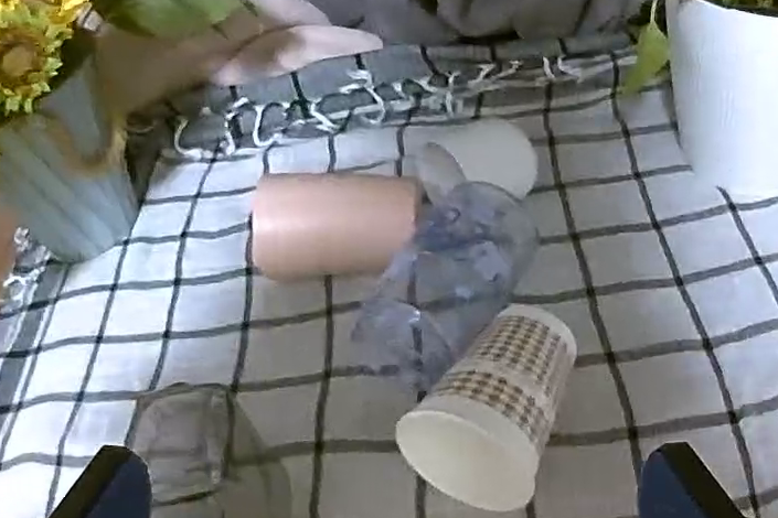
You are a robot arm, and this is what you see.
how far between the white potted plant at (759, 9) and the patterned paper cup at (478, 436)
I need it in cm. About 29.6 centimeters apart.
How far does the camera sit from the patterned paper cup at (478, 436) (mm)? About 295 millimeters from the camera.
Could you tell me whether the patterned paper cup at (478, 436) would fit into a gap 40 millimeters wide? no
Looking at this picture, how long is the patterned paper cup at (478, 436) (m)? Approximately 0.105 meters.
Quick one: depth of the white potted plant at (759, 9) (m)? The camera is 0.341 meters from the white potted plant at (759, 9).
